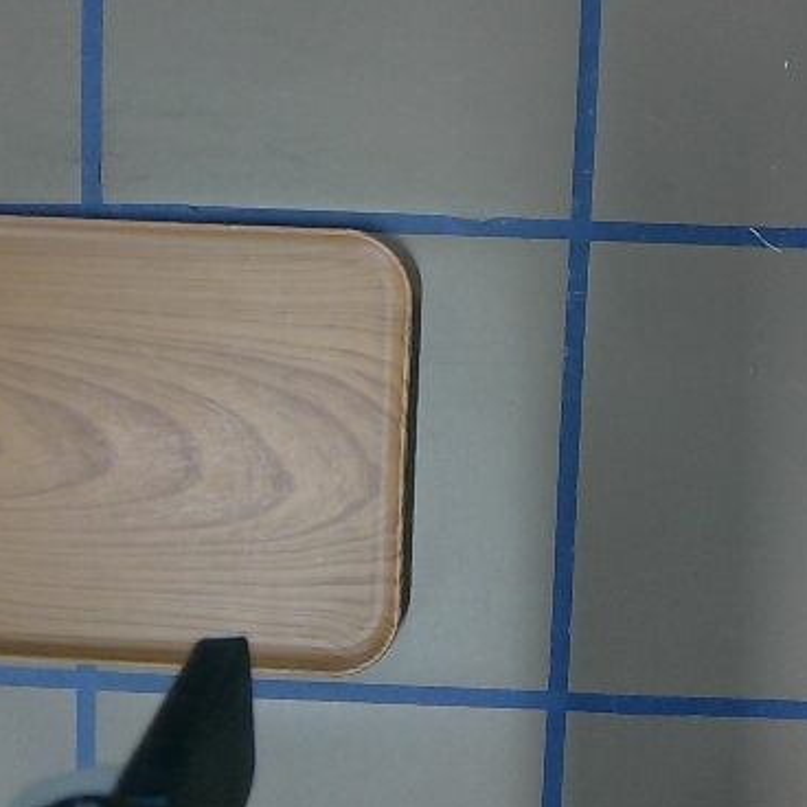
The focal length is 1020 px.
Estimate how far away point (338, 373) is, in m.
0.51
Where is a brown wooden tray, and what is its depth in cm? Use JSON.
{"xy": [86, 439], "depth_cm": 51.4}
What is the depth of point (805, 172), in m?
0.50
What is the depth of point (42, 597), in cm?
52.0
